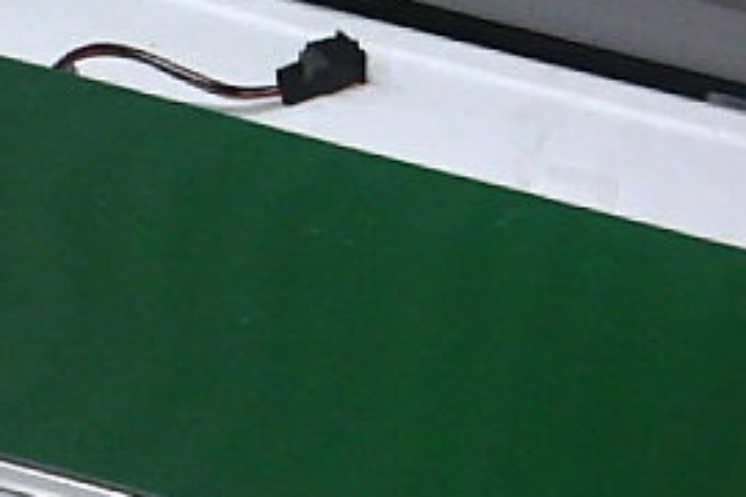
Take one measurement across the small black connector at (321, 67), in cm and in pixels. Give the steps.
True size ≈ 3.8 cm
Edge pixels: (277, 82), (363, 54)
Apparent size = √((363 - 277)² + (82 - 54)²) = 90 px
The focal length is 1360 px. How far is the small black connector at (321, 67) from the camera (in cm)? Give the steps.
Depth = focal length × true size / apparent size = 1360 × 3.8 / 90 = 57.4 cm
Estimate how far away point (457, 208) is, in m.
0.422
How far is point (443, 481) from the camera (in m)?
0.352
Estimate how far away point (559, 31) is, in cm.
60.0
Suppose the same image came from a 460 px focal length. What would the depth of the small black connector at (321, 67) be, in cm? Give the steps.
Depth = focal length × true size / apparent size = 460 × 3.8 / 90 = 19.4 cm
